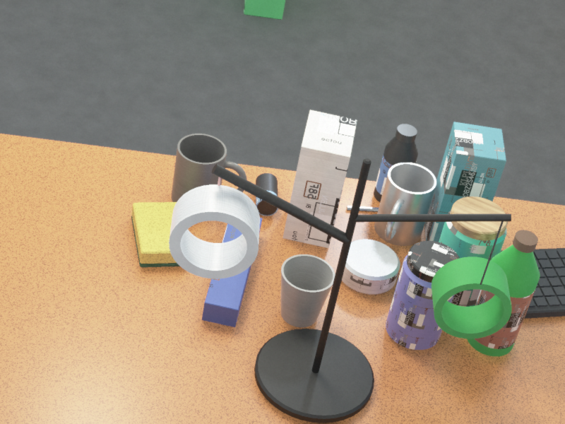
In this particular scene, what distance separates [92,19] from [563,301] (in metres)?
2.229

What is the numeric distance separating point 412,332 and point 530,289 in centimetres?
16.4

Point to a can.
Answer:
(371, 267)

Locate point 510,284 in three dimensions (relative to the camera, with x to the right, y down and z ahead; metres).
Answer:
(0.296, 0.094, 1.686)

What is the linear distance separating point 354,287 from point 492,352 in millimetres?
209

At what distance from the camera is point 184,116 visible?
3.463 m

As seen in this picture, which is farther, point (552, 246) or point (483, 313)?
point (552, 246)

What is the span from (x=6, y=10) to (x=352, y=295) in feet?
7.243

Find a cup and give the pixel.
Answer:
(304, 288)

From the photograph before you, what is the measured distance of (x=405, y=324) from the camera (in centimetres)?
172.5

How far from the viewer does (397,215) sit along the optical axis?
1.507 meters

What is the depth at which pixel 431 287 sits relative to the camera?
1.675m

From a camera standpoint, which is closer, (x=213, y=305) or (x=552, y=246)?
(x=213, y=305)

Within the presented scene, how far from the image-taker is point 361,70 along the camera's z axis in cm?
376.5

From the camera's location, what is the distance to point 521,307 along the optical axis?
171.5 cm

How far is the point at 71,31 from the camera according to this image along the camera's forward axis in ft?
12.101

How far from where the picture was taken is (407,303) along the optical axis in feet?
5.595

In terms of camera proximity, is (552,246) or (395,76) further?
(395,76)

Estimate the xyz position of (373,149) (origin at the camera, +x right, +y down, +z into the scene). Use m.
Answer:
(0.242, -0.167, 3.481)
